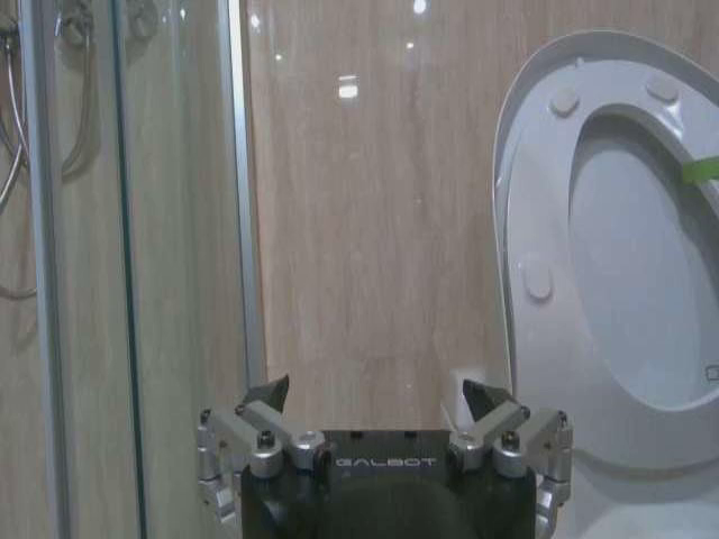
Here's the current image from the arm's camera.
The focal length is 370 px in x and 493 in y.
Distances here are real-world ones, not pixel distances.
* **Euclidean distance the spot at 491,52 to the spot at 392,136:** 26.7 centimeters
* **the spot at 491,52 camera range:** 80.9 centimeters
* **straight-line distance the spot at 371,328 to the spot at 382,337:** 2.8 centimeters
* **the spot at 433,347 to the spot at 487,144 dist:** 35.3 centimeters
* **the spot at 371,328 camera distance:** 78.0 centimeters
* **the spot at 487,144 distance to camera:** 78.9 centimeters
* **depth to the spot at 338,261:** 79.0 centimeters
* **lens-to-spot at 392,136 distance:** 80.2 centimeters
